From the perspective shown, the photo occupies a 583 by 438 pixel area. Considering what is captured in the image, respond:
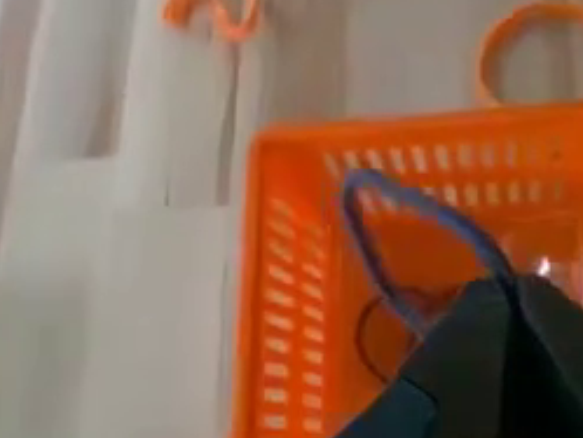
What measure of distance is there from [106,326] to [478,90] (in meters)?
0.16

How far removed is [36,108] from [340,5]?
12.9 cm

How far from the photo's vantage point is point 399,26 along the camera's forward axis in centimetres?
29.3

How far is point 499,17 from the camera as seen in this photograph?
28.2 centimetres

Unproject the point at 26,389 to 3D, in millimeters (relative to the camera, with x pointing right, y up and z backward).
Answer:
(-90, -59, -290)

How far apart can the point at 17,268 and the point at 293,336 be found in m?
0.12

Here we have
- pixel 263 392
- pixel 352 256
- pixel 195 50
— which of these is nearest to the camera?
pixel 263 392

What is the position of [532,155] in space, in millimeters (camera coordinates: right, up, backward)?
(73, 19, -222)

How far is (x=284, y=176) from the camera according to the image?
9.29 inches

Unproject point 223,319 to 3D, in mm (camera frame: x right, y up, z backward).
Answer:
(-22, -35, -277)

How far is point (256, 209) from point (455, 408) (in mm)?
160

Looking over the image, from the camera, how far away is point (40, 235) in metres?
0.31

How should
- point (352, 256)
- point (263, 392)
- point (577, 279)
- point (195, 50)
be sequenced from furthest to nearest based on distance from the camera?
point (195, 50) > point (352, 256) > point (577, 279) > point (263, 392)

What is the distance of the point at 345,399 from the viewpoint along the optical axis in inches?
9.90

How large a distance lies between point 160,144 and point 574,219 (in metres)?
0.16

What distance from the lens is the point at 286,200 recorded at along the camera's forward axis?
240 millimetres

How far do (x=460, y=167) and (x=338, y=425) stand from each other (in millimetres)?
91

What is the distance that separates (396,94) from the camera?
0.933 feet

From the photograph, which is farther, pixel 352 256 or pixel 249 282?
pixel 352 256

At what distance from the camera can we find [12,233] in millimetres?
313

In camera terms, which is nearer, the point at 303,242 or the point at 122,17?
the point at 303,242

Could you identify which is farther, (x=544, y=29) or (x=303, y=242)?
(x=544, y=29)

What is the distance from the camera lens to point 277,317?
0.752 ft
